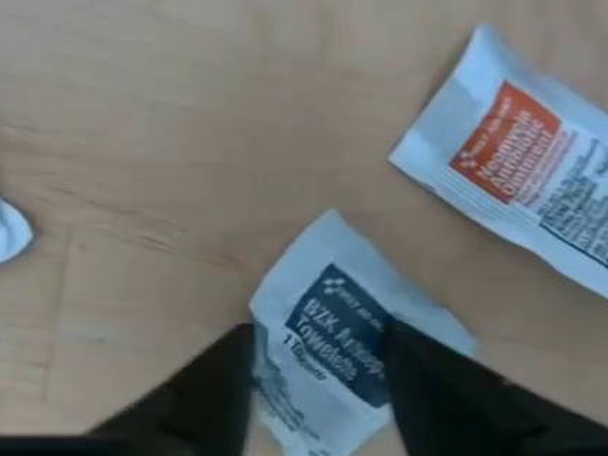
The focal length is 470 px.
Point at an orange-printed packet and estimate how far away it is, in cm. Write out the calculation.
Location: (549, 164)
Edges: (514, 243), (604, 112)
Span in the image = √((604 - 514)² + (243 - 112)²) = 159 px
Real span ≈ 3.2 cm
Distance from the camera = focal length × real span / span in the image = 470 × 3.2 / 159 = 9.5 cm
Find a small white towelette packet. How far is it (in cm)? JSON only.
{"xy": [334, 352], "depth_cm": 10.8}
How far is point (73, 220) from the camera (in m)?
0.11
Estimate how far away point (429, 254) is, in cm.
10.6
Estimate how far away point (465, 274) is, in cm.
10.7
